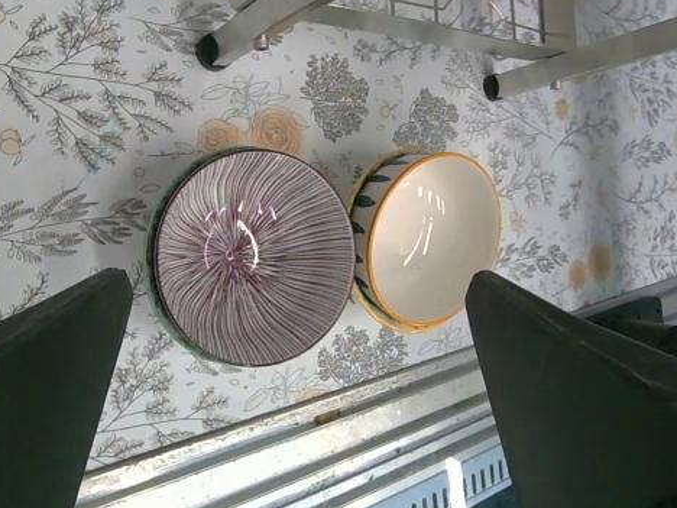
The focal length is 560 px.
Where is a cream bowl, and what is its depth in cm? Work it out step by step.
Position in the image: (427, 216)
Endpoints: (426, 154), (426, 326)
Apparent size = 326 - 154 = 172 px
Actual size ≈ 11.2 cm
Distance = focal length · actual size / apparent size = 560 · 11.2 / 172 = 36.5 cm
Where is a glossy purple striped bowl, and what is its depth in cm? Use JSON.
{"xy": [250, 256], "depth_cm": 33.9}
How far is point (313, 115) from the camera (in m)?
0.396
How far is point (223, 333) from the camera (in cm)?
30.8
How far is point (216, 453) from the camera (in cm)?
35.0
